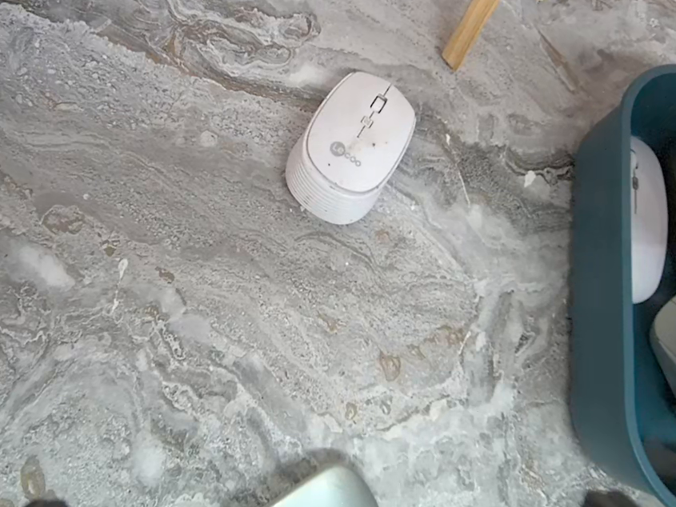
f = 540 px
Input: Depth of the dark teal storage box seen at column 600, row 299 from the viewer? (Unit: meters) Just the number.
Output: 0.308
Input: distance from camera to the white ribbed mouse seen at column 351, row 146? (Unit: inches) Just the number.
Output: 12.0
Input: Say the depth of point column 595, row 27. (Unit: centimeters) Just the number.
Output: 39.5
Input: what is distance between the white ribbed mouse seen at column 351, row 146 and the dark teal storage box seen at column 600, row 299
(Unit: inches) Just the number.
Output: 6.4
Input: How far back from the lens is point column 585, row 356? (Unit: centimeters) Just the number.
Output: 31.9
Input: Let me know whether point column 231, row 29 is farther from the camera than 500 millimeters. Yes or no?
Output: no
